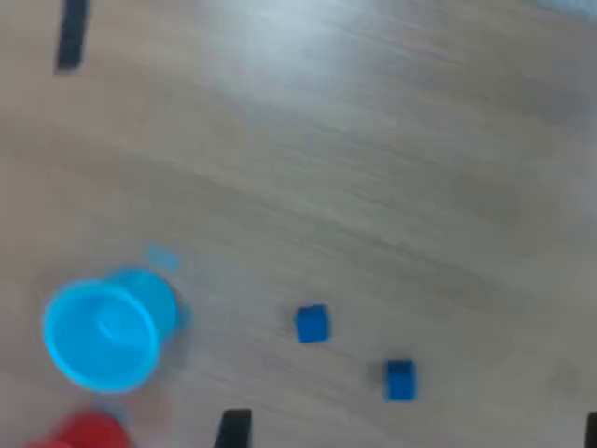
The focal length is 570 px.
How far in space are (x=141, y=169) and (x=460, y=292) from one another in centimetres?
30.4

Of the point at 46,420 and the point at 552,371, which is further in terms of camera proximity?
the point at 46,420

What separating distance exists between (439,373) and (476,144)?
0.684 feet

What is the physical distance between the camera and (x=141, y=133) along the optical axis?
508 mm

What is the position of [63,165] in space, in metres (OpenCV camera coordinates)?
(-0.213, -0.055, 0.525)

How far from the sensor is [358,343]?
0.525 metres

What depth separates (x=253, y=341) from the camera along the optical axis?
0.540 m

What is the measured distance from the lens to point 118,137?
511mm

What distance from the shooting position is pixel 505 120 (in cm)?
46.1

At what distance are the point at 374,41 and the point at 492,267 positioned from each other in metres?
0.214

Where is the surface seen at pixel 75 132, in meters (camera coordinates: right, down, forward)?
(-0.200, -0.084, 0.516)

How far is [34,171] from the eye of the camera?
0.531m

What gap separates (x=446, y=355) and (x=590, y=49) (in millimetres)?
277

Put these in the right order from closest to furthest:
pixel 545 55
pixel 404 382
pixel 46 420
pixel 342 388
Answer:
pixel 545 55 < pixel 404 382 < pixel 342 388 < pixel 46 420

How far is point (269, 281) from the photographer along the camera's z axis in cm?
52.3

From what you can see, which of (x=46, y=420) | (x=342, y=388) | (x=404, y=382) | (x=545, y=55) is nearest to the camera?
(x=545, y=55)

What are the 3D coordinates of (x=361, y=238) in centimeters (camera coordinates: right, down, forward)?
(5.6, 1.1, 50.1)

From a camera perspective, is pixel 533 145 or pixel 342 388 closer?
pixel 533 145

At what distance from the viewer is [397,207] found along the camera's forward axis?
0.490m

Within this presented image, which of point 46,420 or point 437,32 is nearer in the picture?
point 437,32

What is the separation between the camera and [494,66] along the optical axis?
0.453 metres

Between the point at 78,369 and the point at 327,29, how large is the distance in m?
0.355

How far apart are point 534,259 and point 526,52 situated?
168 mm
